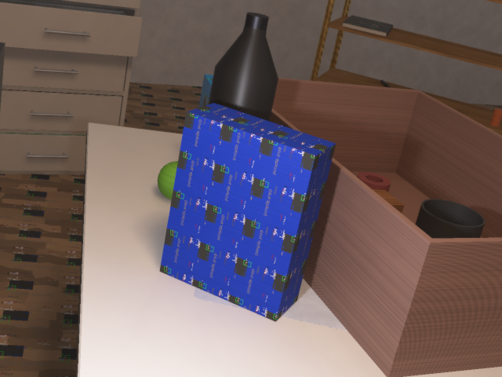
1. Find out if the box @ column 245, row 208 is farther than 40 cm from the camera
Yes.
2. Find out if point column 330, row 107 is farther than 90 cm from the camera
Yes.
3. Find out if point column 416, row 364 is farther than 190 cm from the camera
No.
